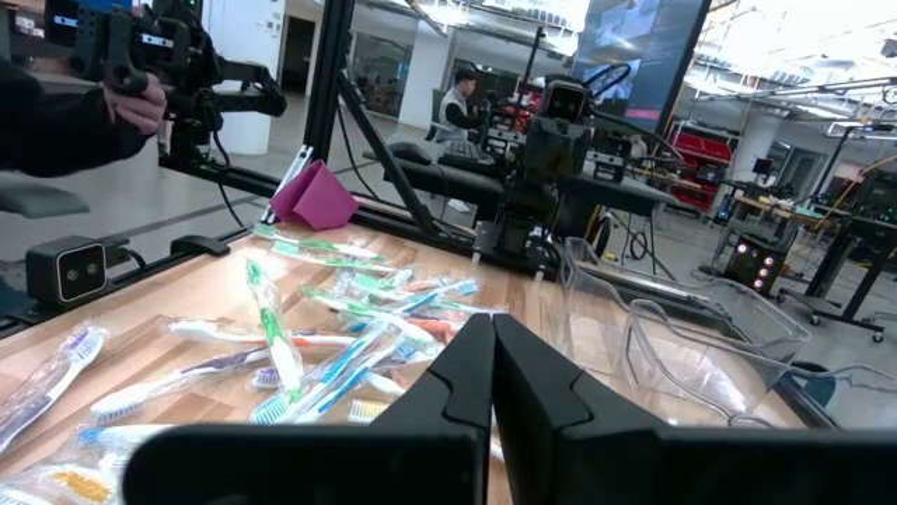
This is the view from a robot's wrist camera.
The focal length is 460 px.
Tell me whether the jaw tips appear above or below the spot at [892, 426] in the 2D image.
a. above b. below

a

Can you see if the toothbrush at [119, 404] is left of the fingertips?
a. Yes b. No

a

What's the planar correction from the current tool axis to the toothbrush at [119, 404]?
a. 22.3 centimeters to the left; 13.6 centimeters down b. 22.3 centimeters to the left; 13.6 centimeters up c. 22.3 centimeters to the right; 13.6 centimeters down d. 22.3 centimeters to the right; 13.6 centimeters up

a

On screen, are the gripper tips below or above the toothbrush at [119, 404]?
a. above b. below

a

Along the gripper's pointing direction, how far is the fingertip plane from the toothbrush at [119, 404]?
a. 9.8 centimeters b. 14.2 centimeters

b

